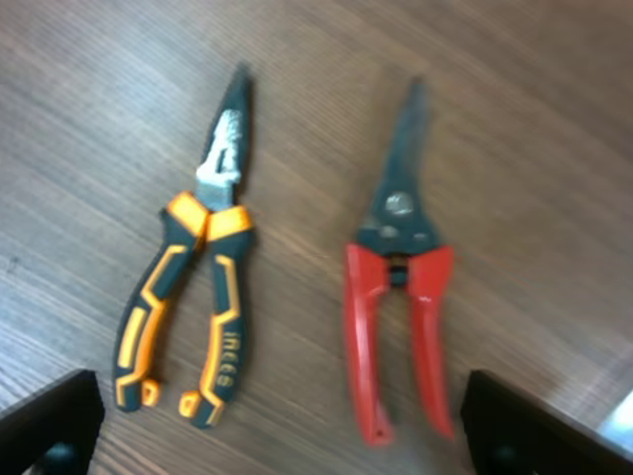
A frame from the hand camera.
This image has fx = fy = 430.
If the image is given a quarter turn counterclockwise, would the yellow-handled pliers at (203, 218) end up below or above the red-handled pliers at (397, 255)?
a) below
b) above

a)

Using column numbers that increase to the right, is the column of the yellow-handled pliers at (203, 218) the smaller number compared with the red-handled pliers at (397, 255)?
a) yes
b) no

a)

